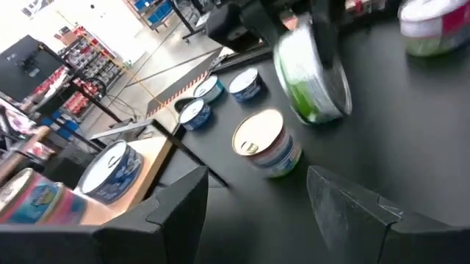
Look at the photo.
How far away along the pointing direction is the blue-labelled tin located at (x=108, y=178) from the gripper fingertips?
6.2 inches along the approach axis.
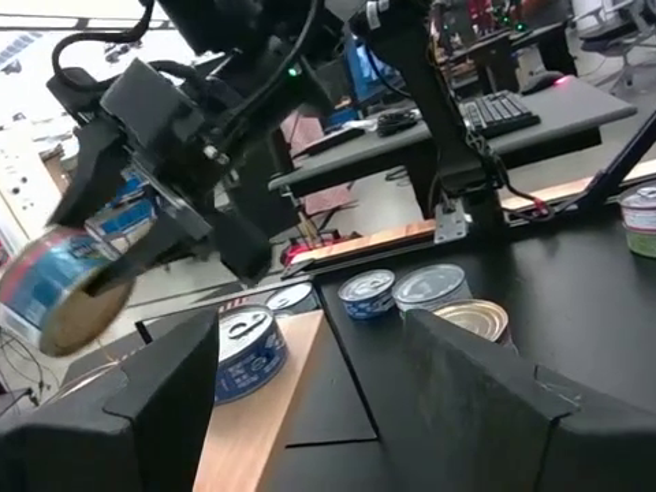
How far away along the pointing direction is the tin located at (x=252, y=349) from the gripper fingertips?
6.7 inches along the approach axis.
